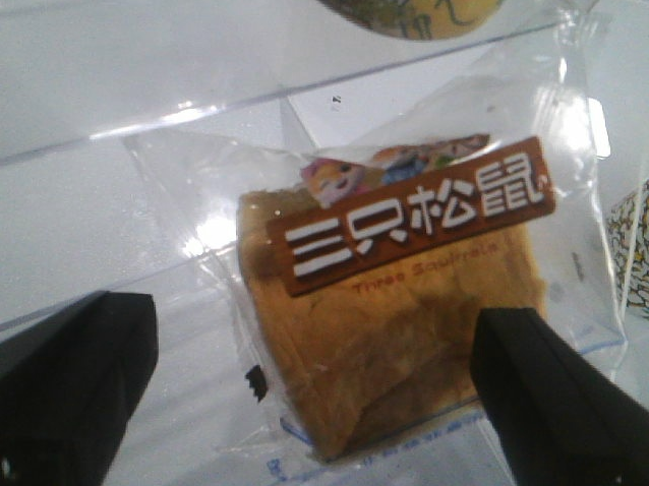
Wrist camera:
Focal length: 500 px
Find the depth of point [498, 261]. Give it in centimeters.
From where the picture was taken, point [498, 261] is about 12.2 centimeters away.
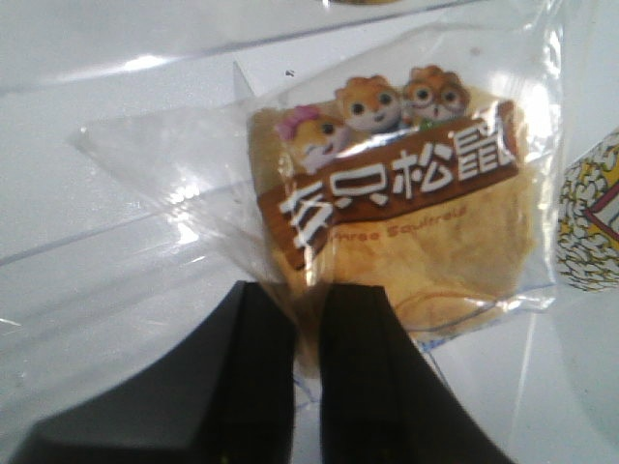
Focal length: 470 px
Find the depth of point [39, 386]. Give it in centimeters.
From where the picture was taken, point [39, 386] is about 23.2 centimeters away.
